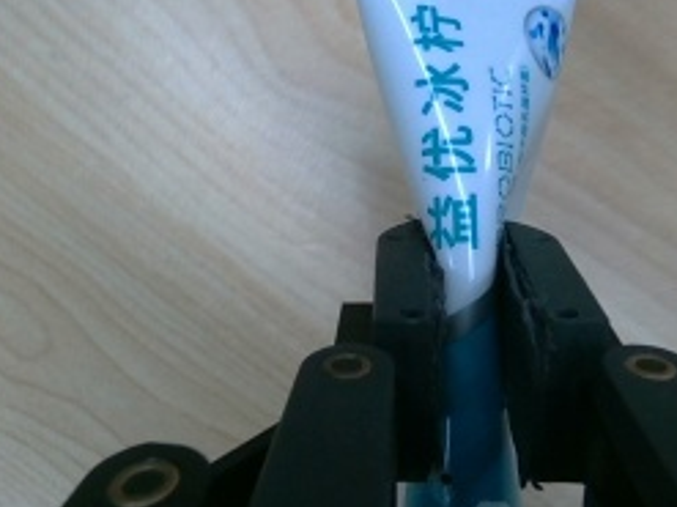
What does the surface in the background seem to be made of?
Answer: Light wood or wood-effect laminate
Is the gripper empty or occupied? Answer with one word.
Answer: Occupied
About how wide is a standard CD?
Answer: A standard CD is about 12 centimetres across.
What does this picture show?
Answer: A black gripper is holding a white and blue tube with Chinese writing on it above a pale wood-grain surface.
Estimate how far from the lens the surface at (163,346) is. [cm] Tell me briefly.
Answer: Approximately 15.9 centimeters.
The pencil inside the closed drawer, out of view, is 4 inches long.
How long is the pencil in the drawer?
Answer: The pencil is 4 inches long.
